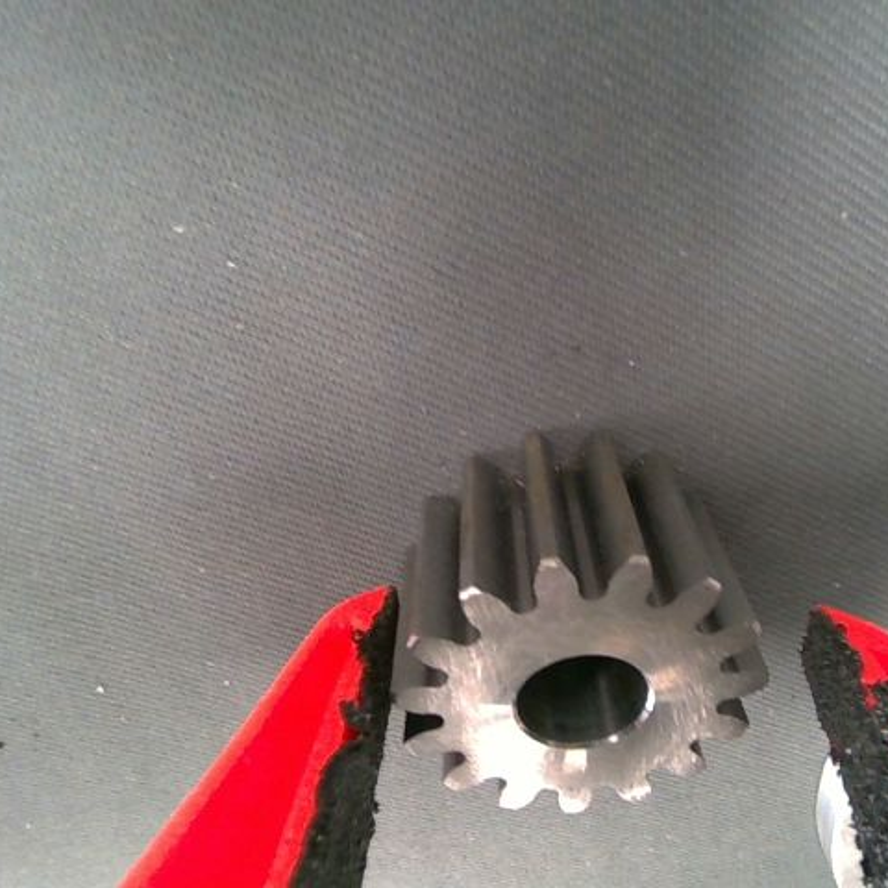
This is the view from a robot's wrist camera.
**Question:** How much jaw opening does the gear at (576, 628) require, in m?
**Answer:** 0.041 metres

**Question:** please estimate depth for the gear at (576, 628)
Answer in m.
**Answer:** 0.078 metres

